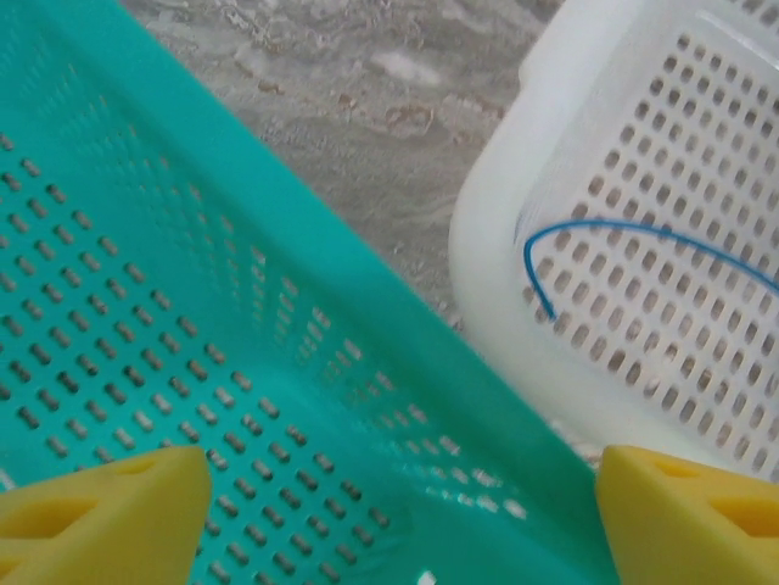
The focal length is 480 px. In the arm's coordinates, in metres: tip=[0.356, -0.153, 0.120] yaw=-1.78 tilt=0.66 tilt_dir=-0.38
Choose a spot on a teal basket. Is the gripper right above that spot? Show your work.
Teal basket: at (190, 301)
Spot straight below the gripper: (371, 434)
Offset right in the image: about -0.071 m
Offset up in the image: about 0.050 m
Image right, in the arm's axes = (cos(yaw), sin(yaw)) = (cos(-1.78), sin(-1.78)) = (-0.208, -0.978)
Image up, in the arm's axes = (-sin(yaw), cos(yaw)) = (0.978, -0.208)
Move = offset right * image right + offset up * image up = -0.071 * (-0.208, -0.978) + 0.050 * (0.978, -0.208) = (0.064, 0.059) m
Goal = tip + move = (0.356, -0.153) + (0.064, 0.059) = (0.420, -0.094) m
Distance to move = sqrt(0.064^2 + 0.059^2) = 0.087 m
Lined up (within 0.02 m)? 0.087 >= 0.02, so no
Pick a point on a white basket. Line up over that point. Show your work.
White basket: at (642, 121)
Spot straight below the gripper: (371, 434)
Offset right in the image: about 0.127 m
Offset up in the image: about 0.139 m
Image right, in the arm's axes = (cos(yaw), sin(yaw)) = (cos(-1.78), sin(-1.78)) = (-0.208, -0.978)
Image up, in the arm's axes = (-sin(yaw), cos(yaw)) = (0.978, -0.208)
Move = offset right * image right + offset up * image up = 0.127 * (-0.208, -0.978) + 0.139 * (0.978, -0.208) = (0.110, -0.153) m
Goal = tip + move = (0.356, -0.153) + (0.110, -0.153) = (0.466, -0.306) m
Distance to move = sqrt(0.110^2 + (-0.153)^2) = 0.188 m
Lined up before moving (within 0.02 m)? 0.188 >= 0.02, so no
